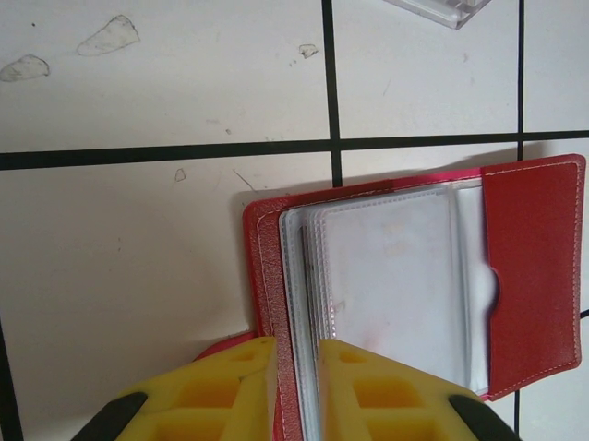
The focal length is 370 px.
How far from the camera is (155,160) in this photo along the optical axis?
0.325ft

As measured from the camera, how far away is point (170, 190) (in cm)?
10.1

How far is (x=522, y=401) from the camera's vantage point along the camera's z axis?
0.186 metres

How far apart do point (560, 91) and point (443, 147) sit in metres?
0.083

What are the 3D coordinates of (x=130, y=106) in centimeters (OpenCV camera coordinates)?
(-4.3, -3.0, 9.5)

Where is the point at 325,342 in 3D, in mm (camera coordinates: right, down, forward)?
(7, 29, 86)

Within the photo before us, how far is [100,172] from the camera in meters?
0.093

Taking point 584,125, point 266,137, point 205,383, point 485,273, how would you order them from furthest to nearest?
point 584,125
point 485,273
point 266,137
point 205,383

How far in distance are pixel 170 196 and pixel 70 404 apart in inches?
2.40

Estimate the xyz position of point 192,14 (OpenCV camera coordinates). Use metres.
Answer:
(-0.028, -0.057, 0.100)

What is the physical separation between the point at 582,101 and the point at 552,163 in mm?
55

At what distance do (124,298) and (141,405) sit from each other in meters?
0.045

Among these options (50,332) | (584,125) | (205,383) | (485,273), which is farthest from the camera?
(584,125)

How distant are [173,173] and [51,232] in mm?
33

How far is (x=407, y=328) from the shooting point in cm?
13.4

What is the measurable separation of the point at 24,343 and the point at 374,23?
14.2cm

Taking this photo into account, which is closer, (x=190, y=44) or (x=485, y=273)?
(x=190, y=44)

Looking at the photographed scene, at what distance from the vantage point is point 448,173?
0.465 ft

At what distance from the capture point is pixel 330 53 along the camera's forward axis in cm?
11.9

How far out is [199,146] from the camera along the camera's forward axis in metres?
0.104

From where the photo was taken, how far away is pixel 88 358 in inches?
3.77

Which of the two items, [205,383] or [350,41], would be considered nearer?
[205,383]

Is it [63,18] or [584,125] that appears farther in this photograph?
[584,125]
